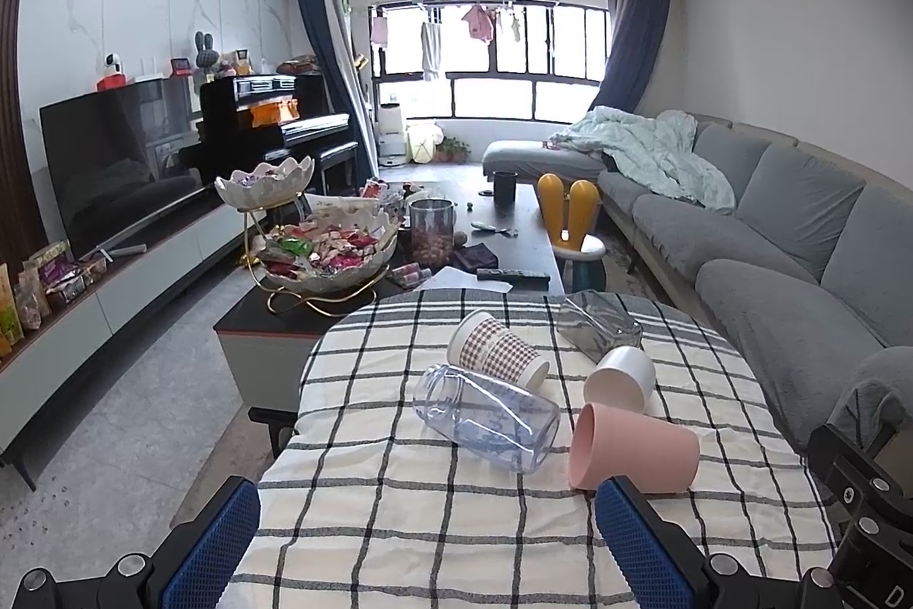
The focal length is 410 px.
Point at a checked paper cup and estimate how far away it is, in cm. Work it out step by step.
Location: (497, 348)
Edges: (454, 333), (549, 364)
Apparent size = √((549 − 454)² + (364 − 333)²) = 100 px
Physical size ≈ 10.3 cm
Distance = focal length × physical size ÷ apparent size = 410 × 10.3 ÷ 100 = 42.2 cm
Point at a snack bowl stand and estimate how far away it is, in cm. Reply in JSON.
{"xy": [326, 246], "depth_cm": 77.8}
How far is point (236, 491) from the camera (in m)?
0.092
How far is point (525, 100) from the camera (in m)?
3.780
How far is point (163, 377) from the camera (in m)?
1.304
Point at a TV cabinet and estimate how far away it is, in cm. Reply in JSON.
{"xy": [101, 299], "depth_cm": 113.3}
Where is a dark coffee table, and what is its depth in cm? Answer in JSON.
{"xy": [525, 246], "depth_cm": 101.4}
